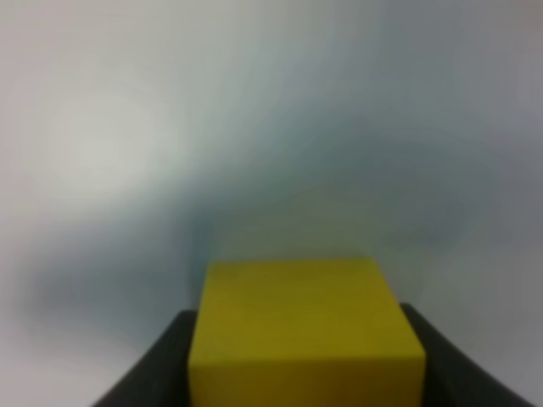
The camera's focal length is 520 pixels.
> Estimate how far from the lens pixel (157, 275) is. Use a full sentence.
From the viewpoint of this photo, pixel (157, 275) is 5.0 inches away.
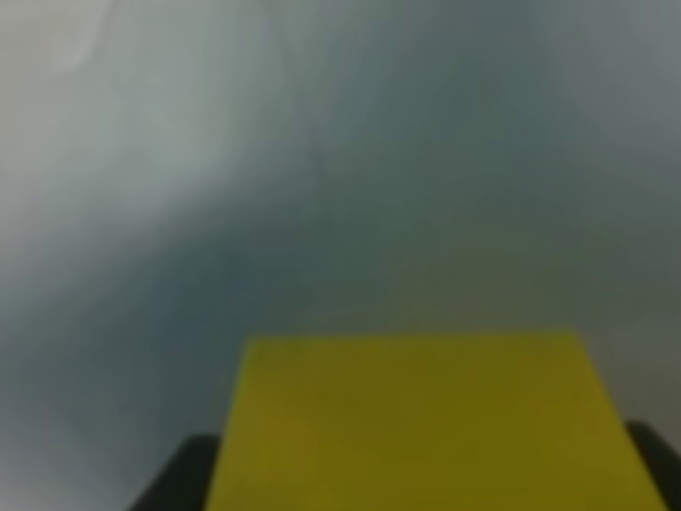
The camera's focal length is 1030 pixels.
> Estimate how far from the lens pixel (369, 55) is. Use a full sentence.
From the viewpoint of this photo, pixel (369, 55) is 5.4 inches away.
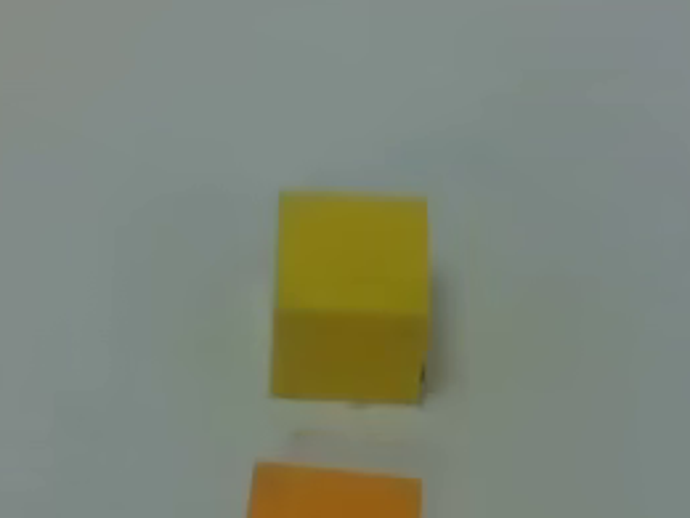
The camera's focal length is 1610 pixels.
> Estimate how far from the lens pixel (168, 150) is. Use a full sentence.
From the viewpoint of this photo, pixel (168, 150) is 19.8 inches away.
